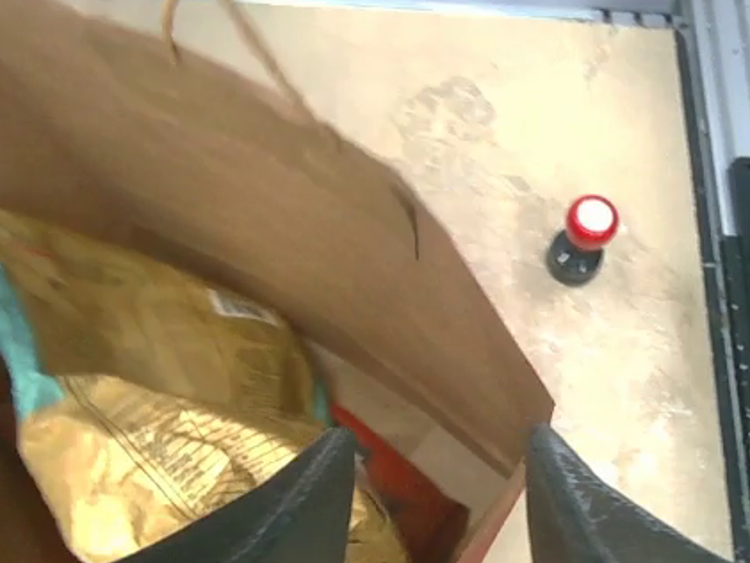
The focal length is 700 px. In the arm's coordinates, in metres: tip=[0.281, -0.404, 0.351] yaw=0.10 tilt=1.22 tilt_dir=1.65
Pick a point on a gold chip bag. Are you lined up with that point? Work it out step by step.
Gold chip bag: pixel (109, 323)
Going straight down, the gripper lands at: (435, 551)
Error right in the picture ≈ -0.160 m
Error up in the picture ≈ 0.094 m
Picture right, in the arm's axes = (cos(yaw), sin(yaw)) = (cos(0.10), sin(0.10)) = (0.995, 0.100)
Picture up, in the arm's axes = (-sin(yaw), cos(yaw)) = (-0.100, 0.995)
Move = error right × picture right + error up × picture up = -0.160 × (0.995, 0.100) + 0.094 × (-0.100, 0.995) = (-0.169, 0.078) m
Goal = tip + move = (0.281, -0.404) + (-0.169, 0.078) = (0.112, -0.326) m
Length of the move = √((-0.169)² + 0.078²) = 0.186 m
Lined up (within 0.02 m)? 0.186 ≥ 0.02, so no
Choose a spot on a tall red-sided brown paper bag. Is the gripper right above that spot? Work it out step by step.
Tall red-sided brown paper bag: pixel (47, 113)
Going straight down, the gripper lands at: (435, 551)
Error right in the picture ≈ -0.195 m
Error up in the picture ≈ 0.191 m
Picture right, in the arm's axes = (cos(yaw), sin(yaw)) = (cos(0.10), sin(0.10)) = (0.995, 0.100)
Picture up, in the arm's axes = (-sin(yaw), cos(yaw)) = (-0.100, 0.995)
Move = error right × picture right + error up × picture up = -0.195 × (0.995, 0.100) + 0.191 × (-0.100, 0.995) = (-0.213, 0.171) m
Goal = tip + move = (0.281, -0.404) + (-0.213, 0.171) = (0.068, -0.233) m
Length of the move = √((-0.213)² + 0.171²) = 0.273 m
Lined up (within 0.02 m)? 0.273 ≥ 0.02, so no
